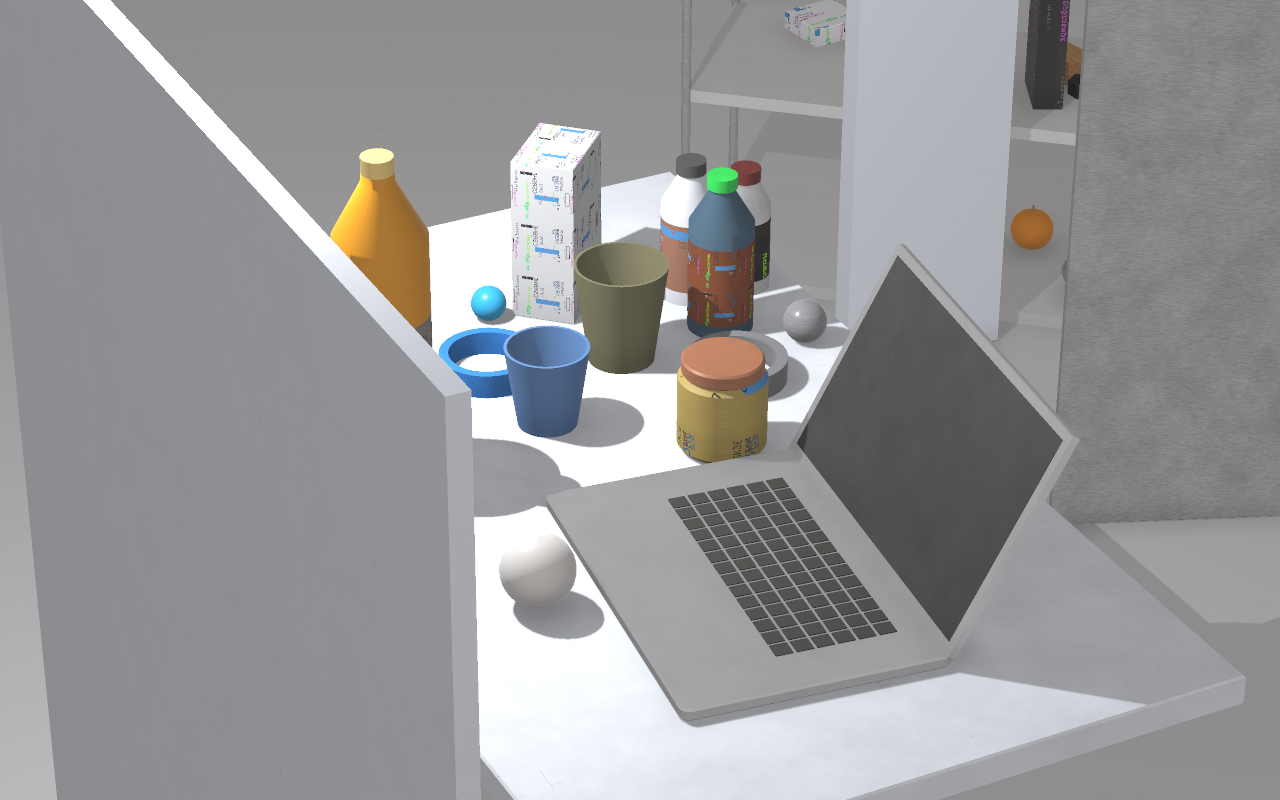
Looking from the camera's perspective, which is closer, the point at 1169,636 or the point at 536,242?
the point at 1169,636

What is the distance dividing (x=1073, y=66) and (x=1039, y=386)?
45.5 centimetres

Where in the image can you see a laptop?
(821, 512)

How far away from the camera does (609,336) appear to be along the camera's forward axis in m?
3.408

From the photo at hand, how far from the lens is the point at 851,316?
15.646 ft

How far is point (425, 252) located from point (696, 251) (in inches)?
14.62

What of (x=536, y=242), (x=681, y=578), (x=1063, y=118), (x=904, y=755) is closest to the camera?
(x=904, y=755)

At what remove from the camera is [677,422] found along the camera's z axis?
129.98 inches

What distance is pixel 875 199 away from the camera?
4695 millimetres

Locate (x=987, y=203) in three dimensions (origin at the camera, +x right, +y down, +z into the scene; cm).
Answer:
(46.6, -26.4, 478.8)

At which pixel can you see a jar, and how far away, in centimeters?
(722, 400), 324.9 centimeters

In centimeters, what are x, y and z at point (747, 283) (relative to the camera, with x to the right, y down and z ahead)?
(10.5, -11.3, 347.2)

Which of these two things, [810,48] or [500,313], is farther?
[810,48]

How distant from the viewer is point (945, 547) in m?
3.046

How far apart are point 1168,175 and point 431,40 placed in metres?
1.802

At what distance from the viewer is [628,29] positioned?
5792 millimetres

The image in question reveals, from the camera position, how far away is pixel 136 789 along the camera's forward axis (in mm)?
3506

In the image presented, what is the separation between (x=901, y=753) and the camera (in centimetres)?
290.5

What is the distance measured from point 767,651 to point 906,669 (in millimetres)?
118
